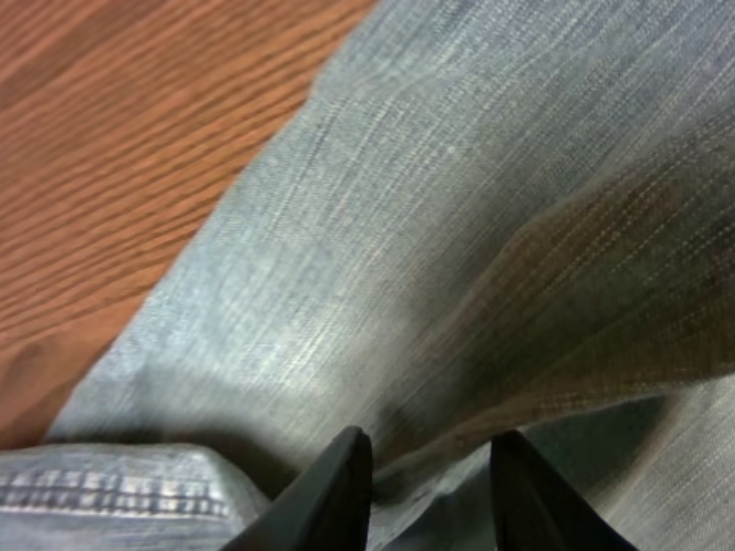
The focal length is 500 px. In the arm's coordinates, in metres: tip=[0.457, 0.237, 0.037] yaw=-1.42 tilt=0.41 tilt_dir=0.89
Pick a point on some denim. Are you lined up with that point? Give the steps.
Denim: at (556, 199)
Where the gripper would land: (472, 382)
Gap right in the image ≈ 0.021 m
Gap up in the image ≈ 0.048 m
Image right, in the arm's axes = (cos(yaw), sin(yaw)) = (cos(-1.42), sin(-1.42)) = (0.150, -0.989)
Image up, in the arm's axes = (-sin(yaw), cos(yaw)) = (0.989, 0.150)
Move = gap right × image right + gap up × image up = 0.021 × (0.150, -0.989) + 0.048 × (0.989, 0.150) = (0.051, -0.014) m
Target = tip + move = (0.457, 0.237) + (0.051, -0.014) = (0.508, 0.223) m
Distance to move = √(0.051² + (-0.014)²) = 0.053 m
Lined up (within 0.02 m)? 0.053 ≥ 0.02, so no
